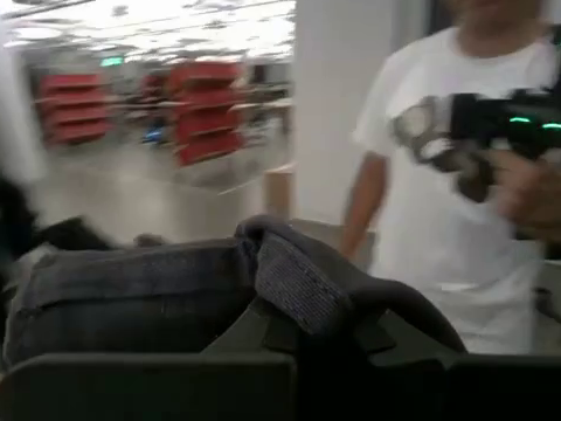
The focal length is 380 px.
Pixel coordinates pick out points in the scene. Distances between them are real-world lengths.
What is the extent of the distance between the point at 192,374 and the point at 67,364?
0.012 m

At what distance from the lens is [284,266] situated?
92mm

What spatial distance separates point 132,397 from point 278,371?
0.045 ft

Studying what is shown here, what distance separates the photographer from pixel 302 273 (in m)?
0.091

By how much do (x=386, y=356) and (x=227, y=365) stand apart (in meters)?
0.031

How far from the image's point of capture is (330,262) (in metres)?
0.094

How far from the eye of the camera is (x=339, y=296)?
0.258ft

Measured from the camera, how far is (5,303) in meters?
0.622

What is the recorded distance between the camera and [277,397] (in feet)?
0.115

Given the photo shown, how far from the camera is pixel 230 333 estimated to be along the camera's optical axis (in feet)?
0.211

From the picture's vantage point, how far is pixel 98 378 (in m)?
0.034

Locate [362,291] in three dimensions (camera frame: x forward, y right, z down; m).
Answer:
(0.081, 0.018, 0.017)

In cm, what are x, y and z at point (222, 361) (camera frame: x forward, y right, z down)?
(3.6, -0.5, 1.4)

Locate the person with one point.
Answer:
(431, 234)
